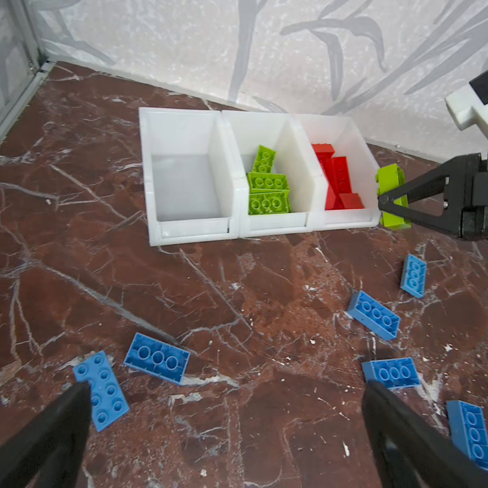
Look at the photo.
> Would turning the camera right swing it away from or toward the red bin at pixel x=359, y=142?
toward
> Of the two upright gridlines in a rule-of-thirds overlay, which one, left or right, is closer to the red bin at pixel x=359, y=142?
right
